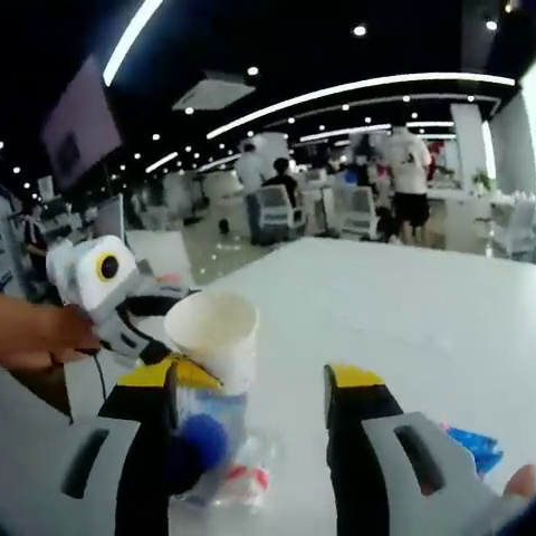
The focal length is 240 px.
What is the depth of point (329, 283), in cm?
69.3
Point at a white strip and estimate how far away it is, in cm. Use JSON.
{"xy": [335, 89], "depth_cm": 301.4}
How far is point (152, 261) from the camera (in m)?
1.935
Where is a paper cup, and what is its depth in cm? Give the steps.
Location: (211, 326)
Endpoints: (185, 298), (255, 366)
Size in the image = √((255 - 185)² + (366 - 298)²) = 98 px
True size ≈ 8.0 cm
Distance = focal length × true size / size in the image = 240 × 8.0 / 98 = 19.6 cm
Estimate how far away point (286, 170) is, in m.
2.962
